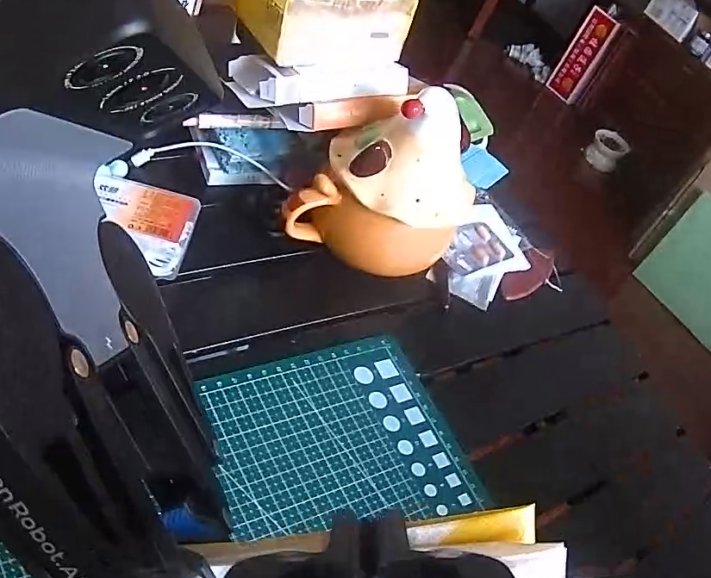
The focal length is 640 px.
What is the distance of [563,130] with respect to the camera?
1949 millimetres

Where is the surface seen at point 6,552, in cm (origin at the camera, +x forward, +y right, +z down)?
(25.1, -16.7, 11.9)

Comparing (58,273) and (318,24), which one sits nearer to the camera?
(58,273)

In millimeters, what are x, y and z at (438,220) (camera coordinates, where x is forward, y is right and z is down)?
(416, 54, -45)

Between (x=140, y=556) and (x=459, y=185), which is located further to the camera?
(x=459, y=185)

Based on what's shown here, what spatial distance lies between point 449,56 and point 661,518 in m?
1.899

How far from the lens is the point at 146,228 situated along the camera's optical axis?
0.378m

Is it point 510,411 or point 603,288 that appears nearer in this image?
point 510,411

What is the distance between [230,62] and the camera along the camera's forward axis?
0.444m

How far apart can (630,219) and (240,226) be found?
5.084 feet

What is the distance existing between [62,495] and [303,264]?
34.6 cm

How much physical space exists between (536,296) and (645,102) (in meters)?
1.598

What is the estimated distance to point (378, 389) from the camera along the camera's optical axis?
39.1cm

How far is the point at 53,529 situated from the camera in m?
0.102

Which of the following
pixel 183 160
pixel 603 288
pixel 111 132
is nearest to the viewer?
pixel 111 132

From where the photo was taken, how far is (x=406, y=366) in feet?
1.352

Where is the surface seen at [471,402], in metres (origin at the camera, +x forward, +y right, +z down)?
(0.414, 0.077, 0.075)

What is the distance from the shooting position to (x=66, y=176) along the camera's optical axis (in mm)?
152

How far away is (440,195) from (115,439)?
1.033 feet

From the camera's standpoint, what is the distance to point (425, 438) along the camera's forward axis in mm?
378

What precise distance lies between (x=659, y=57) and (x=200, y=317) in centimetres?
184.8

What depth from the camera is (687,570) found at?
379 millimetres

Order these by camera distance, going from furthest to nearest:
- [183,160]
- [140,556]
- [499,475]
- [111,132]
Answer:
[183,160] > [499,475] > [111,132] > [140,556]
